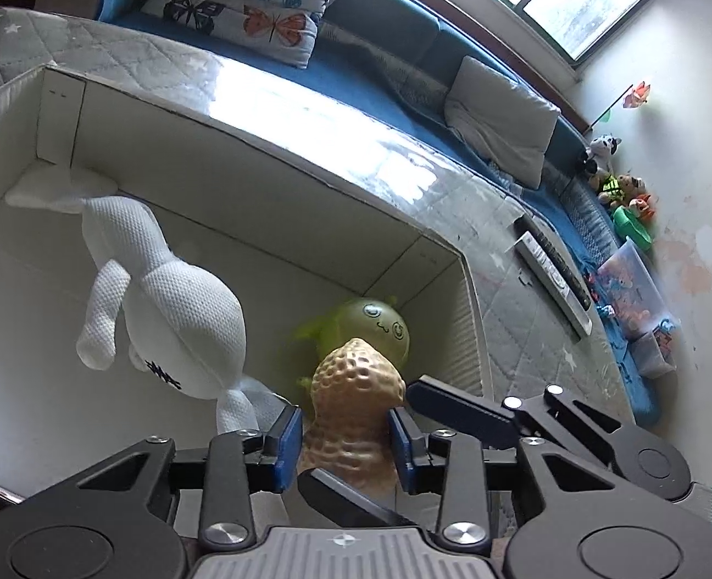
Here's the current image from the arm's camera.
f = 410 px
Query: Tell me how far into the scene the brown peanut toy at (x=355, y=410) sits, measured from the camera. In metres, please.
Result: 0.146 m
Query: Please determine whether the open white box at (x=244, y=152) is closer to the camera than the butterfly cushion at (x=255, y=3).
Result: Yes
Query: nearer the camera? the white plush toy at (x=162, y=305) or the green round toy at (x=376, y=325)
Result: The white plush toy
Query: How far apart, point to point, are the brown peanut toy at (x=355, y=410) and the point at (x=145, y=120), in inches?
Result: 6.9 in
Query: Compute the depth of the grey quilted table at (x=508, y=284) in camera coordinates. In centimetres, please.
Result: 42.0 cm
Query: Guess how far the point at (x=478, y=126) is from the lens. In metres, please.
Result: 1.672 m
